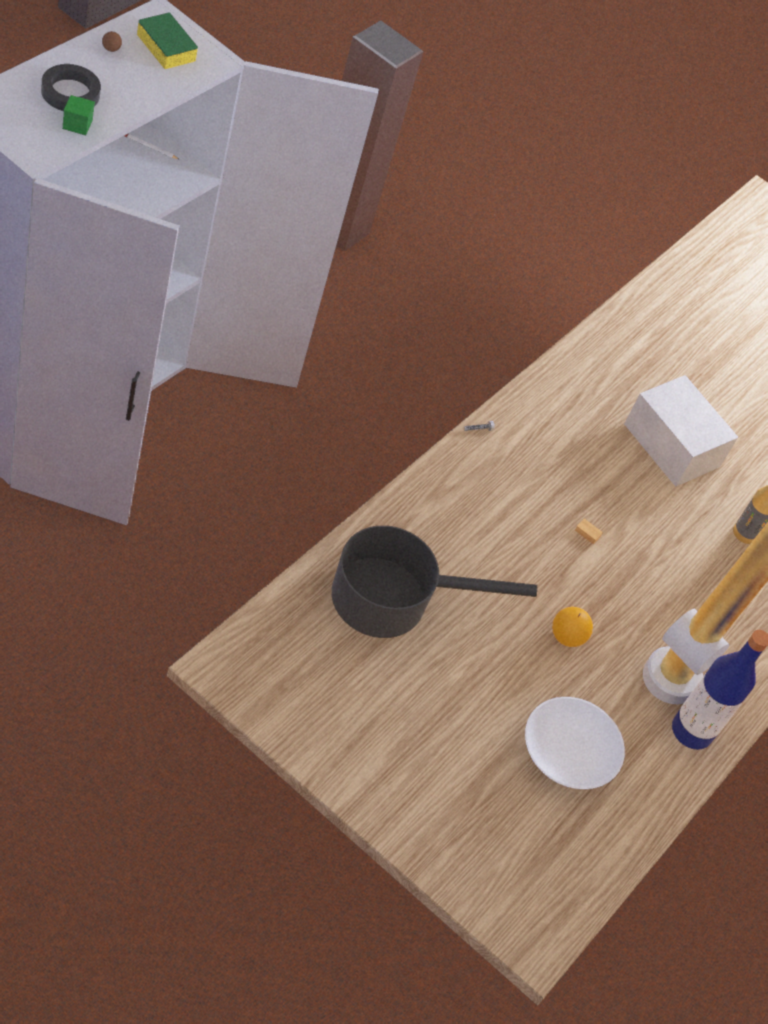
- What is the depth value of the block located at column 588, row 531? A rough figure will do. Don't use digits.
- Three hundred twelve centimetres.
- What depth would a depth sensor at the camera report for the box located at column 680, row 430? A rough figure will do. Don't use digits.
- Three hundred twenty-one centimetres.
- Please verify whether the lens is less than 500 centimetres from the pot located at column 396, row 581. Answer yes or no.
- Yes.
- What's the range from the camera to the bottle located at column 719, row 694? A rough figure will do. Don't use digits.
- Two hundred seventy-seven centimetres.
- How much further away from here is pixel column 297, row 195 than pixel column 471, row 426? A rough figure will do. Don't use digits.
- Fifty-six centimetres.
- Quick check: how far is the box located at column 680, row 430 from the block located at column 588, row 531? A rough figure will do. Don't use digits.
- Twenty-eight centimetres.
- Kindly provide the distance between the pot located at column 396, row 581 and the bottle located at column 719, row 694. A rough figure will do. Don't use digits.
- Fifty-eight centimetres.
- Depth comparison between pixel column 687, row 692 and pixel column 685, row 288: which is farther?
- Pixel column 685, row 288.
